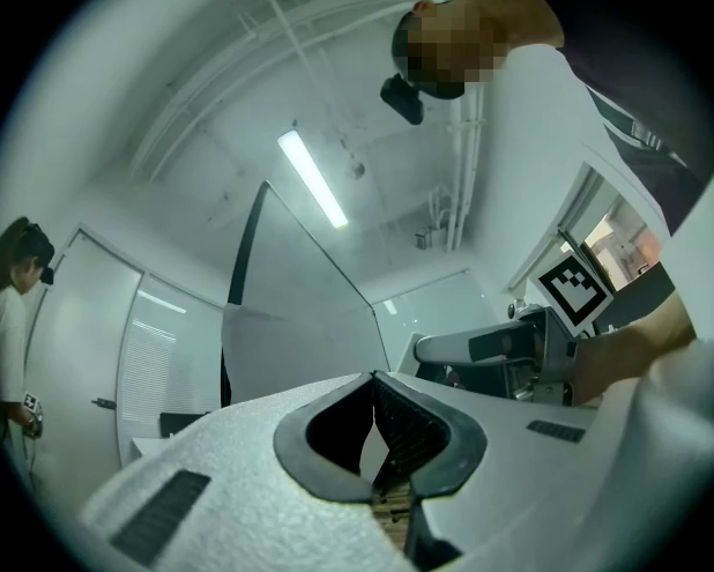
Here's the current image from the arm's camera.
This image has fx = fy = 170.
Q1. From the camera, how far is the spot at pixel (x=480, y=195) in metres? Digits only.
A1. 2.11

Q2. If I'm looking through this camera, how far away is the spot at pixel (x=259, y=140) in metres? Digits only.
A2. 1.62

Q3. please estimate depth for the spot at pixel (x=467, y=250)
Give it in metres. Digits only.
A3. 2.83

